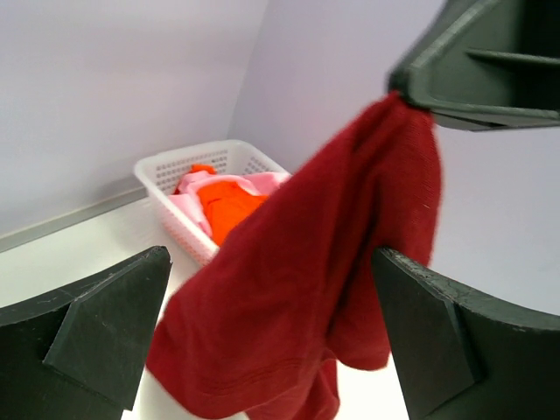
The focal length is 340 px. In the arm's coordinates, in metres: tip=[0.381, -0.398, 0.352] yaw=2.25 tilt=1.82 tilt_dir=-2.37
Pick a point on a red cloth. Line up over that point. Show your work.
Red cloth: at (251, 334)
Going straight down, the gripper lands at: (264, 262)
Error right in the picture ≈ 0.005 m, after correcting for the viewing angle (in raw pixels, the point is left of the landing spot)
Error up in the picture ≈ -0.011 m
Picture right, in the arm's axes = (cos(yaw), sin(yaw)) = (cos(2.25), sin(2.25)) = (-0.628, 0.778)
Picture up, in the arm's axes = (-sin(yaw), cos(yaw)) = (-0.778, -0.628)
Move = error right * picture right + error up * picture up = 0.005 * (-0.628, 0.778) + (-0.011) * (-0.778, -0.628) = (0.005, 0.011) m
Goal = tip + move = (0.381, -0.398) + (0.005, 0.011) = (0.386, -0.387) m
Distance to move = sqrt(0.005^2 + 0.011^2) = 0.012 m
Lined up to begin with (within 0.02 m)? 0.012 < 0.02, so yes
